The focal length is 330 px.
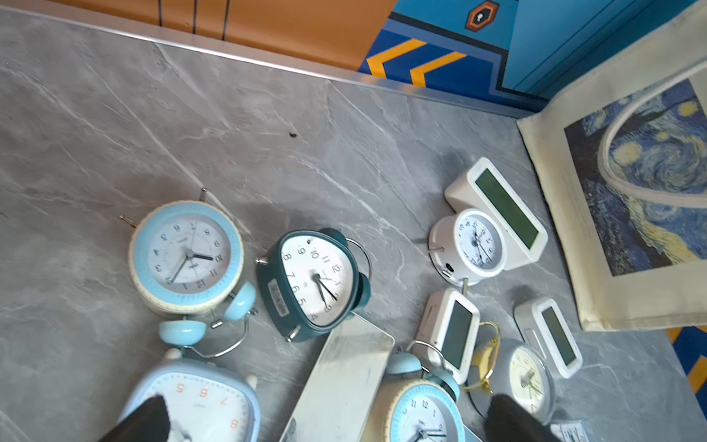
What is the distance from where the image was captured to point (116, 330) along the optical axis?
0.789 ft

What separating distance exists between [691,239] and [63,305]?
66.5cm

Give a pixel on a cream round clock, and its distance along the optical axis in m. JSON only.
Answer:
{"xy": [423, 440], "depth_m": 0.281}

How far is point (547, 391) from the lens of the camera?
0.365 metres

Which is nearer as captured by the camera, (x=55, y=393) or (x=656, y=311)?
(x=55, y=393)

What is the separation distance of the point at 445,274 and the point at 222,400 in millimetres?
274

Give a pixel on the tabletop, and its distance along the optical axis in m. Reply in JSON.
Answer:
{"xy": [75, 144], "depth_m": 0.274}

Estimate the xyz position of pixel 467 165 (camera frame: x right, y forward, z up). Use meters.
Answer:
(0.175, 0.524, 0.081)

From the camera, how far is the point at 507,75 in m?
0.614

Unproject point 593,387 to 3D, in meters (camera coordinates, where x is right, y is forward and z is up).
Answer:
(0.331, 0.471, -0.217)

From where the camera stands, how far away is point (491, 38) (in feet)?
1.727

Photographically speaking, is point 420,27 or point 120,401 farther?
point 420,27

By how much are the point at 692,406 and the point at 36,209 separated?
2.990ft

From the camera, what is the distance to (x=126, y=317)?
247 mm

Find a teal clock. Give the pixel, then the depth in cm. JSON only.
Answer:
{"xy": [313, 286], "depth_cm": 28.4}

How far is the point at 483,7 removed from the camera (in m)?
0.473

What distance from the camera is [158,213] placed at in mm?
236

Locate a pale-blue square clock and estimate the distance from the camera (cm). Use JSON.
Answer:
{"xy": [223, 427], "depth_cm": 22.3}

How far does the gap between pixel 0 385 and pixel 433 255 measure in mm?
400

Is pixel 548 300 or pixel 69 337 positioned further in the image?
pixel 548 300

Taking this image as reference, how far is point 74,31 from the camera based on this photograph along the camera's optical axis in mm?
310
